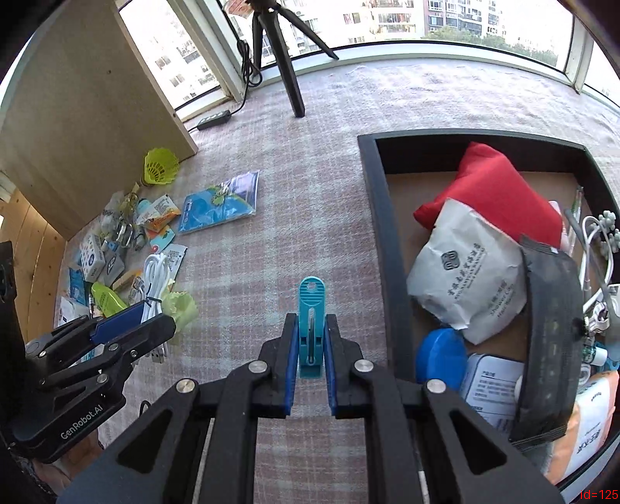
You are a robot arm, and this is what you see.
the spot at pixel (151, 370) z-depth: 203 millimetres
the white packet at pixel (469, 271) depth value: 128 millimetres
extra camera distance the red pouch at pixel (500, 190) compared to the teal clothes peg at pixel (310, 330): 24 millimetres
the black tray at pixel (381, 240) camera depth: 141 millimetres
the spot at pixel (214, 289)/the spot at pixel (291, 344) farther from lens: the spot at pixel (214, 289)
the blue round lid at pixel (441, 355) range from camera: 120 millimetres
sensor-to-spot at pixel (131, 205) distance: 291 millimetres
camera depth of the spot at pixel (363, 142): 173 millimetres
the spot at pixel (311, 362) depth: 107 millimetres
